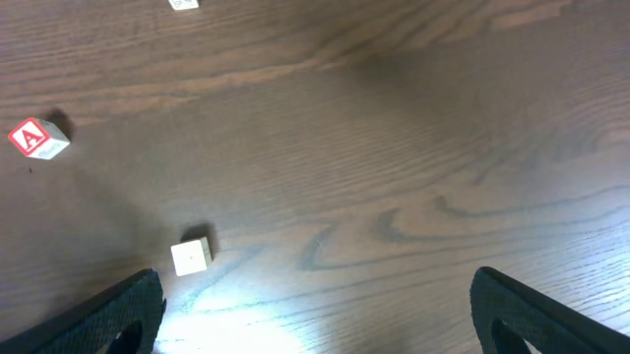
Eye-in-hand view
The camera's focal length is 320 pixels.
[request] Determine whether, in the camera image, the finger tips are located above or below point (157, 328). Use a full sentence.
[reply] In the camera image, the finger tips are above point (157, 328).
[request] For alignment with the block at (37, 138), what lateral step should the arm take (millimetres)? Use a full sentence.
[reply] Taken left-right from the claw, the block at (37, 138) is located 276 mm left.
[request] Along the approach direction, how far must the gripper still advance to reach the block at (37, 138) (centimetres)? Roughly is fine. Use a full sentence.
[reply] In the gripper's forward direction, the gap from the tips to the block at (37, 138) measures 23 cm.
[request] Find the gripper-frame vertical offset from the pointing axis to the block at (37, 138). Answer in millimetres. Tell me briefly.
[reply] It's 26 mm down in the gripper's frame.
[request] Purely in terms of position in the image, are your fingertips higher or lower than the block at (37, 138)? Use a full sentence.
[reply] The fingertips are lower in the image.
